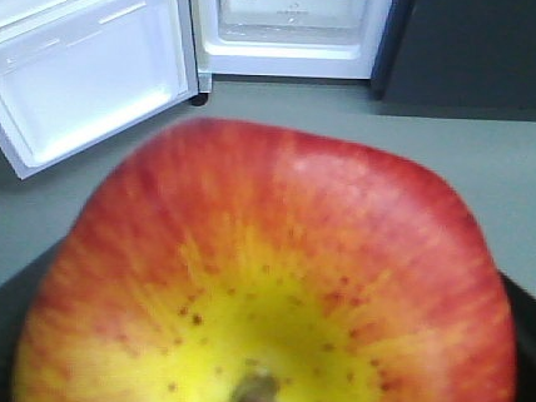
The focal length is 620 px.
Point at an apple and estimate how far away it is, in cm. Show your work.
Position in the image: (267, 297)
Opposite edges: (41, 282), (501, 282)
Apparent size = 501 - 41 = 460 px
True size ≈ 6.5 cm
Distance from the camera = focal length * true size / apparent size = 620 * 6.5 / 460 = 8.8 cm
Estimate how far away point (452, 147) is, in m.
1.271
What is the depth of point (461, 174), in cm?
123.6
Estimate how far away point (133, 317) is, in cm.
8.1
